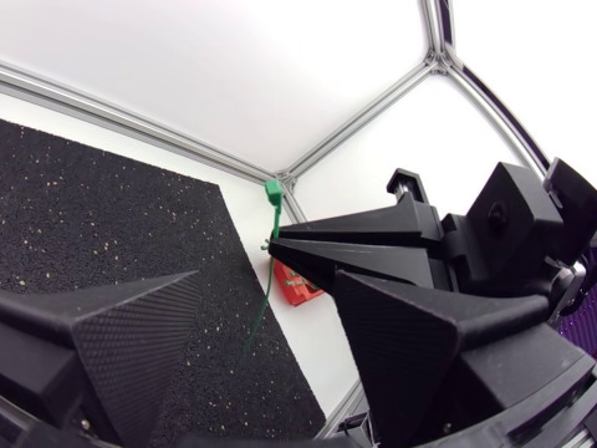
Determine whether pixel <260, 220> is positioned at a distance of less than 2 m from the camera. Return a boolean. True
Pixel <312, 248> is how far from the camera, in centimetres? ~13.0 cm
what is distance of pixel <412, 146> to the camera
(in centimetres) ~82.8 cm
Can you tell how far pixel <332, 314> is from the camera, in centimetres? ~79.9 cm
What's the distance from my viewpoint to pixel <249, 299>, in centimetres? ~51.4 cm
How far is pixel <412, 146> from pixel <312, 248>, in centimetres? ~82.6 cm
